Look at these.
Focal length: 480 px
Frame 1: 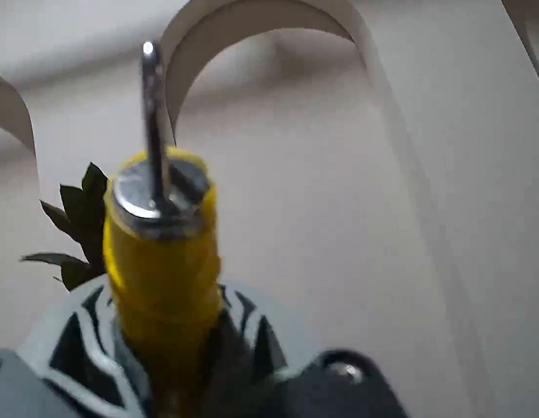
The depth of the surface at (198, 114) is 1.85 metres.
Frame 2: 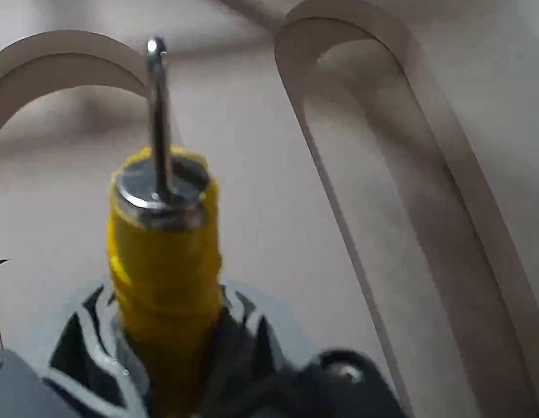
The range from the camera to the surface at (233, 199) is 1.79 metres.
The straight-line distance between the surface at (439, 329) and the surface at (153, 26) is 1.77 metres.
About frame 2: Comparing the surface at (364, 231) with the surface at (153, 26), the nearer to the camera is the surface at (153, 26).
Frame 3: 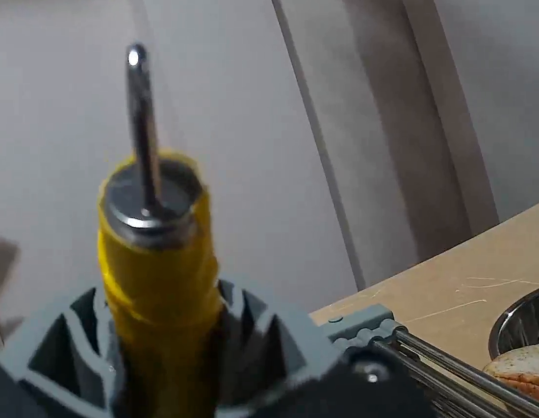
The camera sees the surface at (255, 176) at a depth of 1.76 metres.
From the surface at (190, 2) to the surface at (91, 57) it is 0.43 metres.
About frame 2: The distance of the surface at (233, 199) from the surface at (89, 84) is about 0.81 metres.
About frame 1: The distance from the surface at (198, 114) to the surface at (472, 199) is 1.01 metres.
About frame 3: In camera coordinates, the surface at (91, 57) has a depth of 1.67 metres.
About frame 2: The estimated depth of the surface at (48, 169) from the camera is 1.76 metres.
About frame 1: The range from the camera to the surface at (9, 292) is 1.75 metres.
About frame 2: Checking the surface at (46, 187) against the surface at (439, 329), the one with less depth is the surface at (46, 187).
